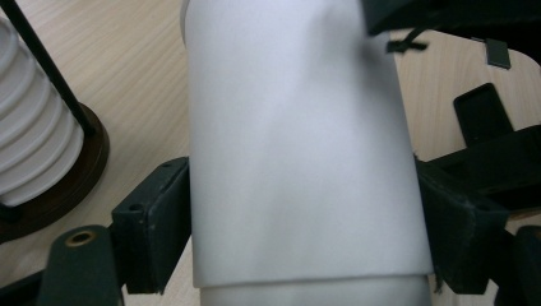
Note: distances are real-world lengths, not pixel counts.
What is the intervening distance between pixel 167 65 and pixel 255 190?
223mm

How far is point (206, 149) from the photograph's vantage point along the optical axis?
72 millimetres

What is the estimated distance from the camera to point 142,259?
0.215 ft

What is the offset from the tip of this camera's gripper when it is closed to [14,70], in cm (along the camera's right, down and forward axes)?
(-12.7, -4.5, 1.3)

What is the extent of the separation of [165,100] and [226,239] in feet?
0.620

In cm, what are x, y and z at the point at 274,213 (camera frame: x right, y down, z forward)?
(0.1, 1.4, 6.2)

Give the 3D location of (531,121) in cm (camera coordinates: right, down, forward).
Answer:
(23.0, -2.8, 24.2)

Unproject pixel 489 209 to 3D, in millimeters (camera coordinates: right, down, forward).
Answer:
(49, 13, 61)

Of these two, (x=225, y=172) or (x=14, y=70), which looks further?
(x=14, y=70)

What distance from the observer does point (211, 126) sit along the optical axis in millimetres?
72

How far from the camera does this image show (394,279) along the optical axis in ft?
0.198

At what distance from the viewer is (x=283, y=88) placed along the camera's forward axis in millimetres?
66

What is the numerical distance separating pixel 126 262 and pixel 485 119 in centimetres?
14.3

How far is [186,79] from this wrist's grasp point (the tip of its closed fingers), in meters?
0.167

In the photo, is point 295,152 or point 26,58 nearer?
point 295,152

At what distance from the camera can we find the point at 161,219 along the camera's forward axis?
0.228ft

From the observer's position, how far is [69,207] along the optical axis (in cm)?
16.8

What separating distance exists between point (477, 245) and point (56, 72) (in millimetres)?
197

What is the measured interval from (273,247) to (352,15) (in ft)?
0.199

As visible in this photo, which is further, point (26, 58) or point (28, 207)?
point (28, 207)

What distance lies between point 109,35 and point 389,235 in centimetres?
31.2

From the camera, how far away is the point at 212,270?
0.215 feet

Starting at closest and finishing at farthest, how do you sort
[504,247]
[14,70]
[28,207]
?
1. [504,247]
2. [14,70]
3. [28,207]

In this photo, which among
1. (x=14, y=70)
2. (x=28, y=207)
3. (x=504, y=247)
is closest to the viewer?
(x=504, y=247)

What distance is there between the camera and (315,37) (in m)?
0.068

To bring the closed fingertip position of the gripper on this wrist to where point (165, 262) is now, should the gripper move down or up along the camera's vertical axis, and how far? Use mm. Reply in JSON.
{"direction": "down", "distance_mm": 21}

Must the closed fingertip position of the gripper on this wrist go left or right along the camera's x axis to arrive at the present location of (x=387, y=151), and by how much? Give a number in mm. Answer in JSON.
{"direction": "right", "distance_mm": 19}
